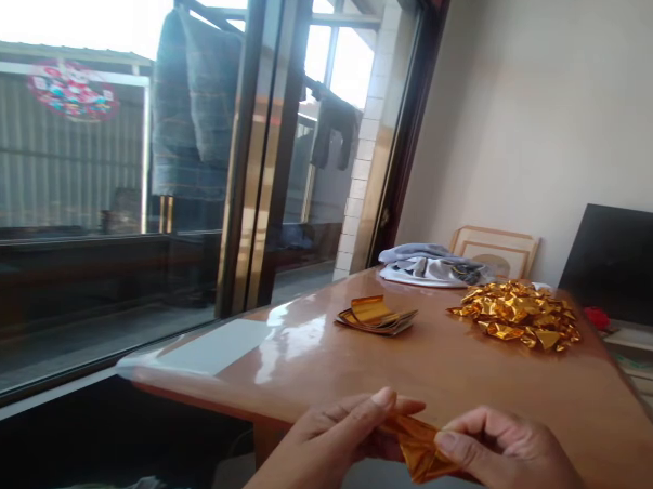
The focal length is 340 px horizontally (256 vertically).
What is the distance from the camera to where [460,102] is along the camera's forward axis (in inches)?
68.75

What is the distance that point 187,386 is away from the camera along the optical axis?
0.59m

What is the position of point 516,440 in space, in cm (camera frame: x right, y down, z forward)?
(13.9, 20.2, 22.7)

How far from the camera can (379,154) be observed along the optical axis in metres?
1.85

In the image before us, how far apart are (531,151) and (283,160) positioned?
3.982 ft

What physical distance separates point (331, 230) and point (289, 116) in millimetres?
1499

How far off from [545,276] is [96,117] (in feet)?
8.29

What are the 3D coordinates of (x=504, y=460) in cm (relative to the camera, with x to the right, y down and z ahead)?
(12.2, 20.8, 21.5)

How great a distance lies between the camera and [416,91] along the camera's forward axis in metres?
1.59

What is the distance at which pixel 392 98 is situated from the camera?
1.69m

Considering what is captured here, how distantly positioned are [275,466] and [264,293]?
101.8 centimetres

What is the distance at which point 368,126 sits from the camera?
6.163 feet

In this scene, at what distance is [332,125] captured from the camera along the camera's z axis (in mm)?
3036

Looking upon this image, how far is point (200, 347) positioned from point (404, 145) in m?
1.50

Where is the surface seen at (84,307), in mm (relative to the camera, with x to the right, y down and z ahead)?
(-1163, 444, 2311)

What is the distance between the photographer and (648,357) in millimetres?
1216

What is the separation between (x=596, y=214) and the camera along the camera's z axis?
4313 mm
